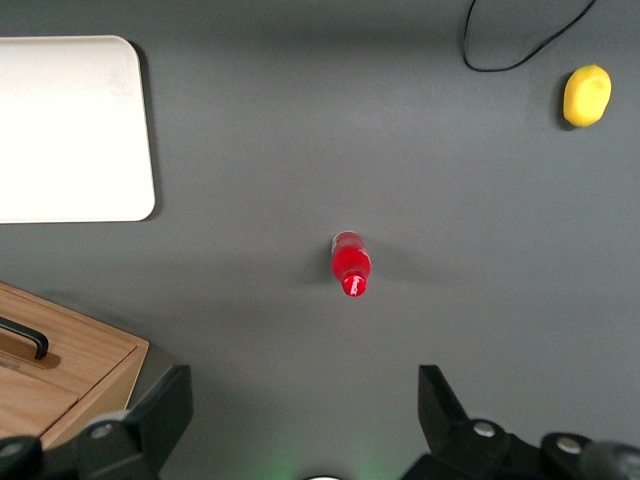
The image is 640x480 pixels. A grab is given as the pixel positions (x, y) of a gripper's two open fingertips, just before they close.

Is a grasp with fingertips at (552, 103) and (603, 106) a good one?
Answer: Yes

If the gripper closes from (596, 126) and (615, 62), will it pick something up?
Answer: No

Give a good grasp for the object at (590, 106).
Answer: [[572, 129], [587, 64]]

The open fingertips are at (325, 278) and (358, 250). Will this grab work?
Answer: No

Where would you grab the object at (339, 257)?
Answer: [[330, 277], [373, 268]]

